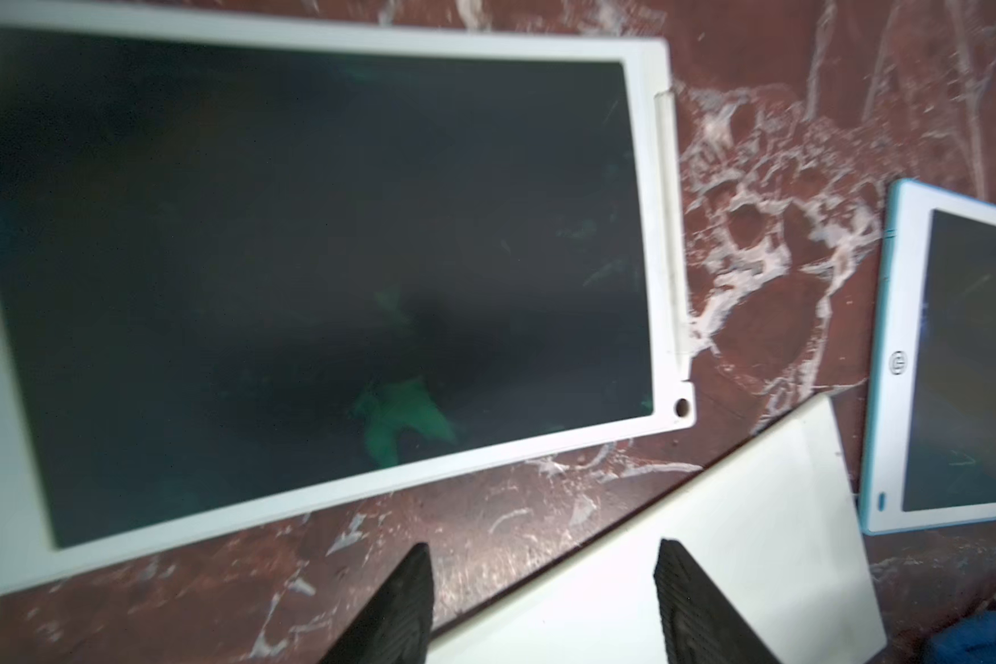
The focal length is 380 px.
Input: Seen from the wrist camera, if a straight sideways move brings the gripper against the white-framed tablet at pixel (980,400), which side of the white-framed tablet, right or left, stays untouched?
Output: Right.
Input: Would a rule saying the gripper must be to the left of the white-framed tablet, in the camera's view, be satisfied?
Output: Yes.
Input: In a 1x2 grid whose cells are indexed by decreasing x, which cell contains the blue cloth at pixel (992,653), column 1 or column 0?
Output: Column 0.
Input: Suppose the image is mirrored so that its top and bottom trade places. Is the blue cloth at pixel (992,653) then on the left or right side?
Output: Right.
